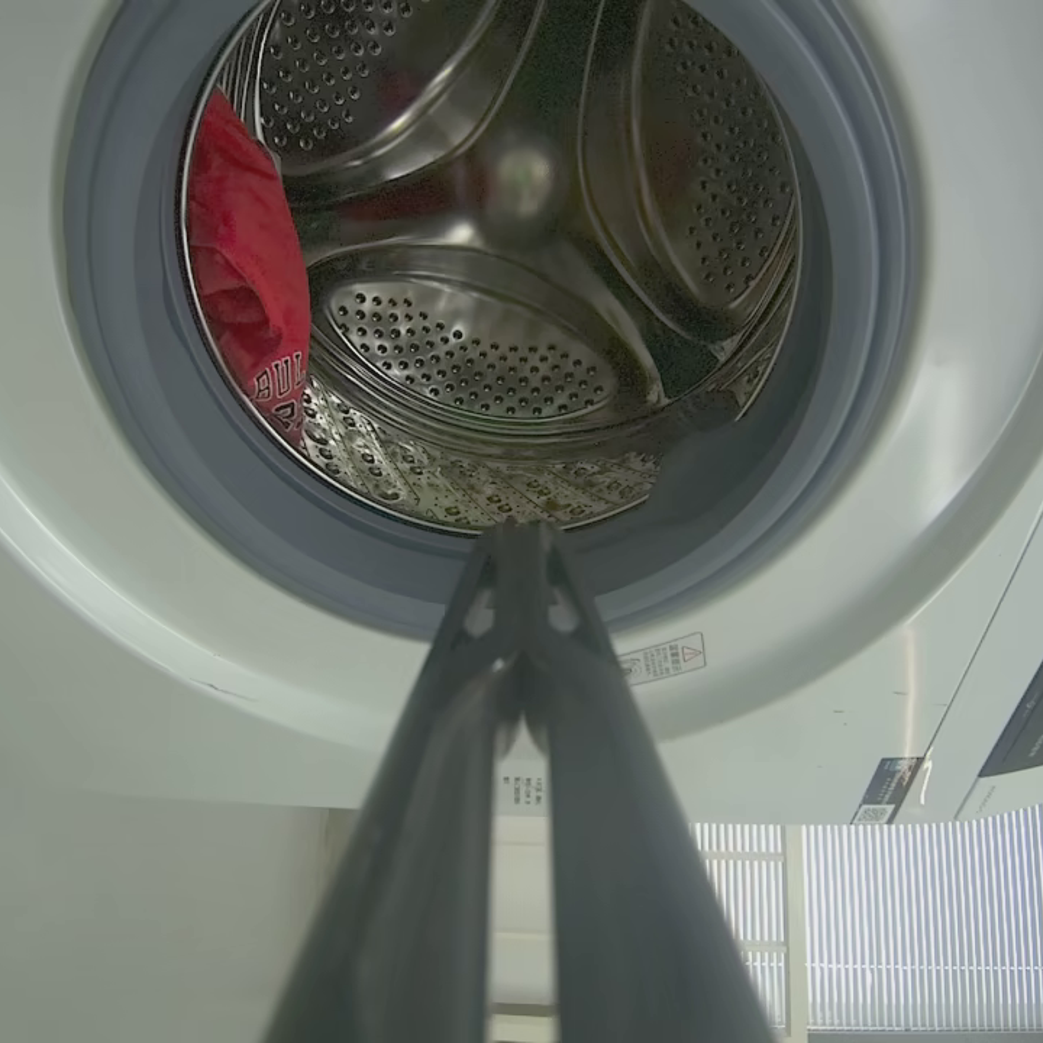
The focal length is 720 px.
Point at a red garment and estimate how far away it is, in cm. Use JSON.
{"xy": [244, 236], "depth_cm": 36.5}
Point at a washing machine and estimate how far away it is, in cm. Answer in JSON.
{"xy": [856, 255], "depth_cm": 27.3}
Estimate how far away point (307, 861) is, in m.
1.43
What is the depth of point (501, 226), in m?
0.64
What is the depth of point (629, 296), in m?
0.66
